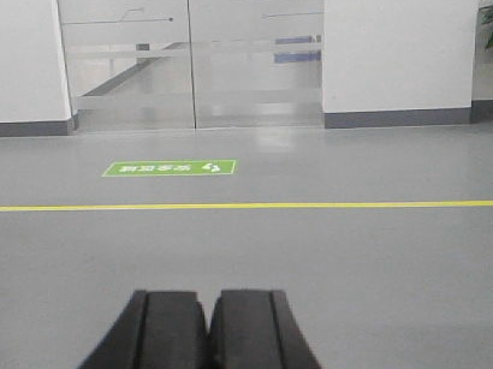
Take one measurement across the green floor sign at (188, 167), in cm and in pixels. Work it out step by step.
Actual span ~ 73.8 cm
Endpoints: (106, 169), (236, 167)
Span in the image = sqrt((236 - 106)**2 + (169 - 167)**2) = 130 px
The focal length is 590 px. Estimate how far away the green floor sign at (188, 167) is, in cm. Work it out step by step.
Depth = focal length * actual span / span in the image = 590 * 73.8 / 130 = 334.9 cm
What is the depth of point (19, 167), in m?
3.506
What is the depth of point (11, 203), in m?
2.932
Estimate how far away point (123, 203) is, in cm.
283.3
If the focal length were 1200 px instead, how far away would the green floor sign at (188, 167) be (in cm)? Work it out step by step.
Depth = focal length * actual span / span in the image = 1200 * 73.8 / 130 = 681.2 cm
